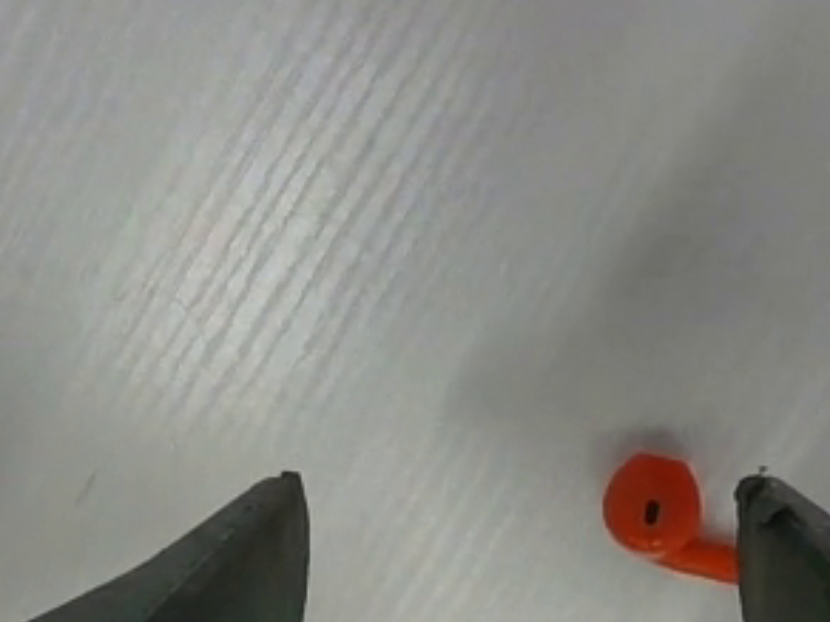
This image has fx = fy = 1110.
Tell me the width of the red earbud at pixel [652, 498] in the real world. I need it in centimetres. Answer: Around 1.3 centimetres, I'd say.
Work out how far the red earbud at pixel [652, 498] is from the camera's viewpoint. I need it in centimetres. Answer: Its depth is about 17.6 centimetres.
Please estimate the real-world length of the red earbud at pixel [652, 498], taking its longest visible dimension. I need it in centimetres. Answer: I'd guess 2.3 centimetres.
